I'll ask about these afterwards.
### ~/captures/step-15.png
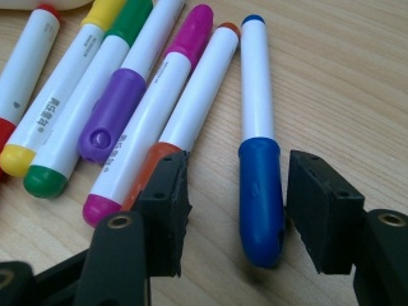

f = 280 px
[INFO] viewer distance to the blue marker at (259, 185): 3.4 inches.
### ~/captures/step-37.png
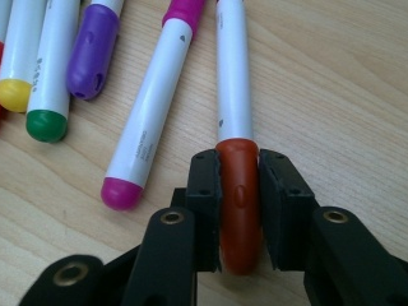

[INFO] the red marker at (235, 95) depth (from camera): 4.1 inches.
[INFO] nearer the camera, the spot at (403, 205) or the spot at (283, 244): The spot at (283, 244).
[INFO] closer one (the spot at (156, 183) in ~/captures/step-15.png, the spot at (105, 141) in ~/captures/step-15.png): The spot at (156, 183) in ~/captures/step-15.png.
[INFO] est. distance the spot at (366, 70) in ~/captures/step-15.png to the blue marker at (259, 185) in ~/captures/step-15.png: 4.3 inches.
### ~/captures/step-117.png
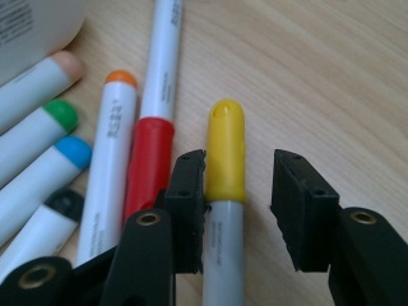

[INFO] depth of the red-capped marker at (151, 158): 4.3 inches.
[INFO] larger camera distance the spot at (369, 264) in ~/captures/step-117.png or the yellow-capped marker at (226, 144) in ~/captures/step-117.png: The yellow-capped marker at (226, 144) in ~/captures/step-117.png.
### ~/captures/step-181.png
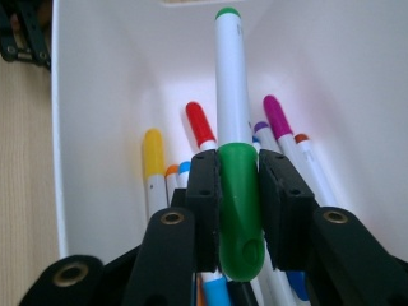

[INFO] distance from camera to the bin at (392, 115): 6.8 inches.
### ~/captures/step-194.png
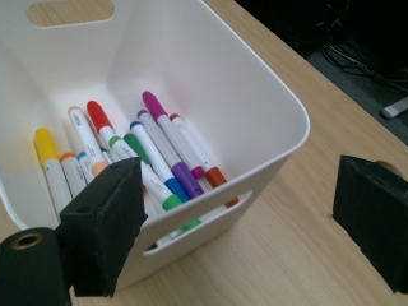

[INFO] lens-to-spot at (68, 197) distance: 9.9 inches.
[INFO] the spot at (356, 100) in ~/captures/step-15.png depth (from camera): 5.4 inches.
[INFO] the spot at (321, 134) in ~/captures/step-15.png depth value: 5.0 inches.
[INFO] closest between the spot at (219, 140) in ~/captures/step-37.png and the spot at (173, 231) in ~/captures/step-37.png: The spot at (173, 231) in ~/captures/step-37.png.
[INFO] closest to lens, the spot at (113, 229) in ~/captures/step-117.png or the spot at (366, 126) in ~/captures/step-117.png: The spot at (113, 229) in ~/captures/step-117.png.
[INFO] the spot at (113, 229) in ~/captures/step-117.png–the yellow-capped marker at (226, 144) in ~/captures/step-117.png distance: 2.0 inches.
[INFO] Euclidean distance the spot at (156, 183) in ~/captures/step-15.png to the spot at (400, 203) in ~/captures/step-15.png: 3.9 inches.
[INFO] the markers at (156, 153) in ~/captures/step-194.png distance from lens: 11.5 inches.
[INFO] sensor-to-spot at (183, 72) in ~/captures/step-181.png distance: 10.5 inches.
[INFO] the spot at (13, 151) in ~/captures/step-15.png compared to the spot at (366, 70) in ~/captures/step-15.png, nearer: The spot at (13, 151) in ~/captures/step-15.png.
